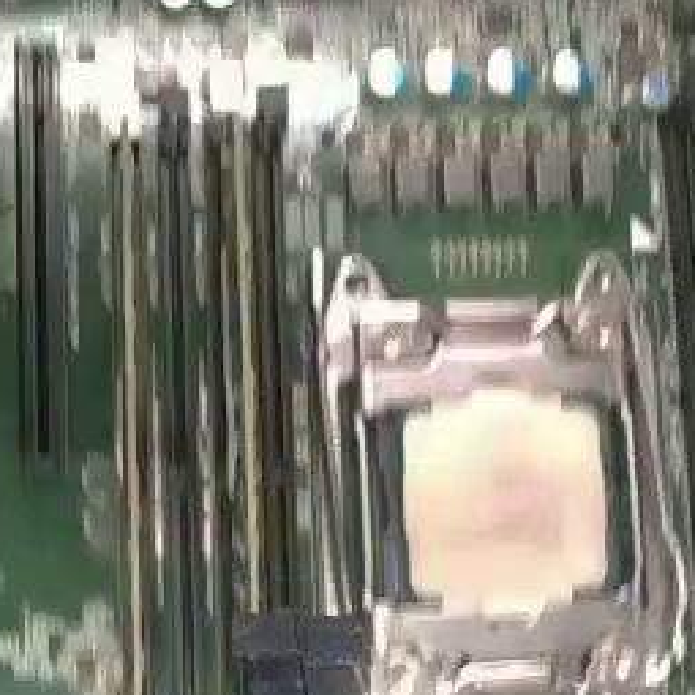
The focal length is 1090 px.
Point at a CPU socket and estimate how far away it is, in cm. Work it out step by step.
Position in the image: (500, 532)
Endpoints: (322, 495), (663, 491)
Size in the image = sqrt((663 - 322)^2 + (495 - 491)^2) = 341 px
True size ≈ 7.4 cm
Depth = focal length * true size / size in the image = 1090 * 7.4 / 341 = 23.7 cm
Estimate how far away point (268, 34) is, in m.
0.241
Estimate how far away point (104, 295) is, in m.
0.231
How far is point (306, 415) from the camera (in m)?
0.231
